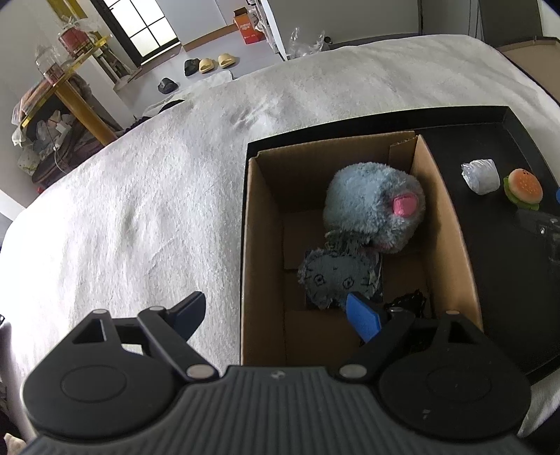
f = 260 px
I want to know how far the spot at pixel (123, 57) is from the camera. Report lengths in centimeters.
Its depth is about 205.8 centimeters.
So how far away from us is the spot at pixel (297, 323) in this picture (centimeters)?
Roughly 22.7 centimeters.
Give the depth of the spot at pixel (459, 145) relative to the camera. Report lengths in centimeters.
Somewhere near 26.6 centimeters.
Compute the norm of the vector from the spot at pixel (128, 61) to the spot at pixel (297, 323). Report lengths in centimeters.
Straight line: 326.5 centimeters.
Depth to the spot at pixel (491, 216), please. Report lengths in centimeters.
21.7 centimeters, roughly.
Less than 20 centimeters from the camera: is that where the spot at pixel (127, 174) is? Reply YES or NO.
NO
